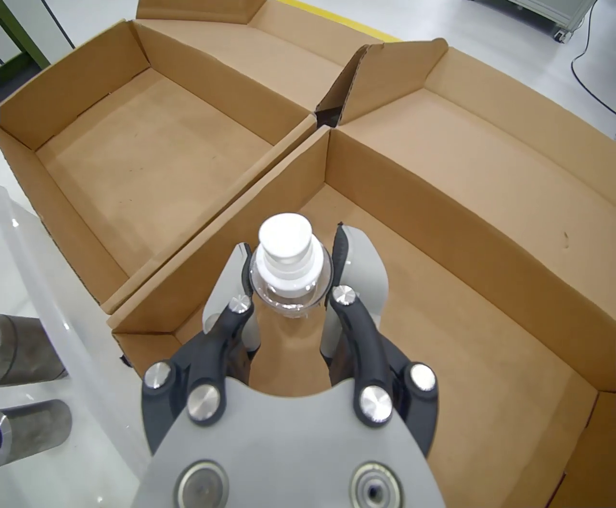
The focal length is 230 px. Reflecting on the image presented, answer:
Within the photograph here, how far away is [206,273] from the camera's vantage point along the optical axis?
6.86 inches

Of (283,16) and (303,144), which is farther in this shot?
(283,16)

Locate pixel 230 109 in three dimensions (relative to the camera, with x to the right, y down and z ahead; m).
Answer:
(-0.080, -0.155, 0.266)

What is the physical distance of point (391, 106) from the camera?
220mm

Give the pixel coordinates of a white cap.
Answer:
(284, 237)

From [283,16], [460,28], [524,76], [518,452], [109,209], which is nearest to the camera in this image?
[518,452]

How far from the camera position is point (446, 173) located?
168 millimetres

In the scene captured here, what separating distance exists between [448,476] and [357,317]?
6.96 inches

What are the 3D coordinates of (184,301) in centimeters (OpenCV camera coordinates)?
(-8.8, 4.6, 17.3)

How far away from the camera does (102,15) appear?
5.547 ft

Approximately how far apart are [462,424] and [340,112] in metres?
0.262

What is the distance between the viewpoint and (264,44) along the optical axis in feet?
1.014

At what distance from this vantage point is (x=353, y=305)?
8.4 centimetres

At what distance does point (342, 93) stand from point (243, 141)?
12.8 cm

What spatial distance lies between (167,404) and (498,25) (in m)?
2.504

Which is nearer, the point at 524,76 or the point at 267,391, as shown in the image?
the point at 267,391

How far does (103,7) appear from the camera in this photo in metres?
1.769

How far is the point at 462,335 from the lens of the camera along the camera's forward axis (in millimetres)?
179
